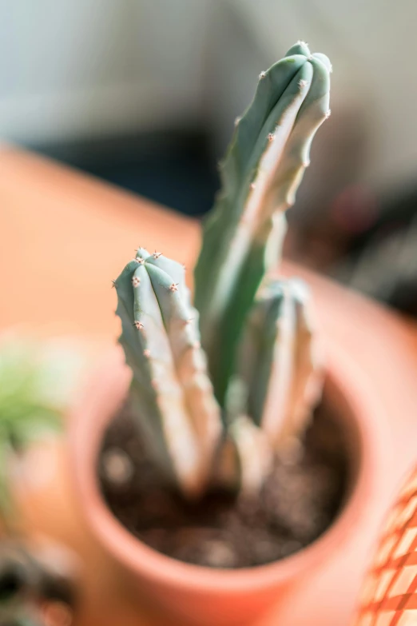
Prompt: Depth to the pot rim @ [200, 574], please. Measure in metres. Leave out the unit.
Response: 0.262

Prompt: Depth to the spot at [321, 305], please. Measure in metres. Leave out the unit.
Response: 0.392

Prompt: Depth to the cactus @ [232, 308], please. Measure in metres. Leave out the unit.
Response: 0.257

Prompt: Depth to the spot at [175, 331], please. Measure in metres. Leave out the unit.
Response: 0.227

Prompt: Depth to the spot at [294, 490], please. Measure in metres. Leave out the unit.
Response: 0.305

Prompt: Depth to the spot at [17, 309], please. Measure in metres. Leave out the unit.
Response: 0.384

